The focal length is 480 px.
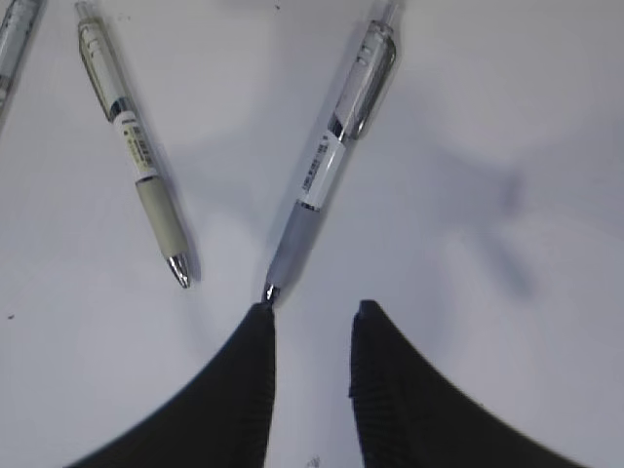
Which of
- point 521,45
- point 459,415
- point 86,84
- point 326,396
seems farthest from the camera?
point 86,84

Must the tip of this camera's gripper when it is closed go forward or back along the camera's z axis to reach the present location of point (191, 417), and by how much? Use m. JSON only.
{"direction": "back", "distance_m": 0.051}

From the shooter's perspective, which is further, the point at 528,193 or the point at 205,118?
the point at 205,118

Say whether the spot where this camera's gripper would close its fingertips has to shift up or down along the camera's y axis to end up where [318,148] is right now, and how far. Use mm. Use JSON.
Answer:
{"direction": "up", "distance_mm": 55}

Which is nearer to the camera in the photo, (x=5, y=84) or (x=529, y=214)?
(x=529, y=214)

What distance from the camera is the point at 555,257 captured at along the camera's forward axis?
0.200 meters

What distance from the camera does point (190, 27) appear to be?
0.771 feet

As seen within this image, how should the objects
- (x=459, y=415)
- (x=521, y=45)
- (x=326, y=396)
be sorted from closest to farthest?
(x=459, y=415), (x=521, y=45), (x=326, y=396)

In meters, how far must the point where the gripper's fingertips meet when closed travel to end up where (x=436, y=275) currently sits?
0.105

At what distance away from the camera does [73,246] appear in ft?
0.830

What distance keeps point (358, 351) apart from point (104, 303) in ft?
0.612

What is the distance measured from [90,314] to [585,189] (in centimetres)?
24.2

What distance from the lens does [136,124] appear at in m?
0.236

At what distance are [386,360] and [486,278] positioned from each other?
133mm

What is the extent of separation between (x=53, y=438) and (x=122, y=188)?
14.1cm

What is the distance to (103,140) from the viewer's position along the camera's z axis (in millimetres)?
247

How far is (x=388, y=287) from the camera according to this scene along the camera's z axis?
0.216 metres

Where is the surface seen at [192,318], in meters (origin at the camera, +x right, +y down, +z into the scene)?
(-0.060, 0.051, 0.239)

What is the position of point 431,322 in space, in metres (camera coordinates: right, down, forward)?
(0.052, 0.047, 0.212)

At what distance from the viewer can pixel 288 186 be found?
0.226 meters

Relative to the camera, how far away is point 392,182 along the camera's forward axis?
0.703ft

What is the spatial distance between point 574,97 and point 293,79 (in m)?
0.120

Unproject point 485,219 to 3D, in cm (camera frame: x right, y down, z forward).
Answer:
(7.3, 0.2, 20.6)

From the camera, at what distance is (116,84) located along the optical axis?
0.775 ft

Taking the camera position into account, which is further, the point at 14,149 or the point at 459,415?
the point at 14,149

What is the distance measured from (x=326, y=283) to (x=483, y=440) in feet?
0.519

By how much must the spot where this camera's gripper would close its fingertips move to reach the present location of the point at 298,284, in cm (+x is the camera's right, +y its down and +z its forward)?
(-0.6, 0.7, 10.4)
